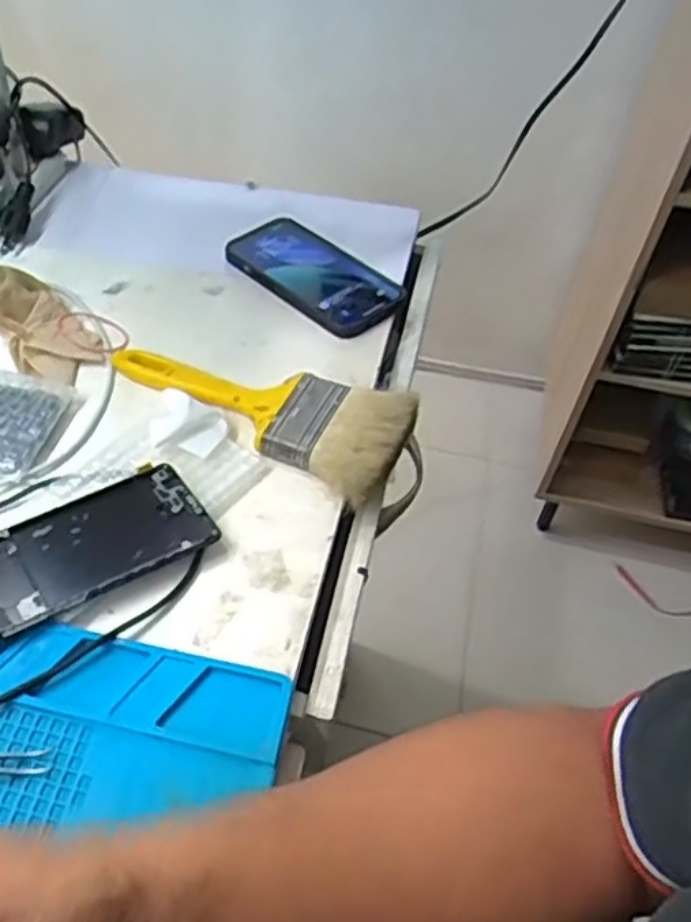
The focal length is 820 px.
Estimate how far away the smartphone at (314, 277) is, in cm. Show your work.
Edges: (241, 234), (383, 321)
Physical size parallel to the image plane ≈ 13.8 cm
Size in the image = √((383 − 241)² + (321 − 234)²) = 167 px
Distance from the camera = focal length × physical size / size in the image = 820 × 13.8 / 167 = 67.8 cm
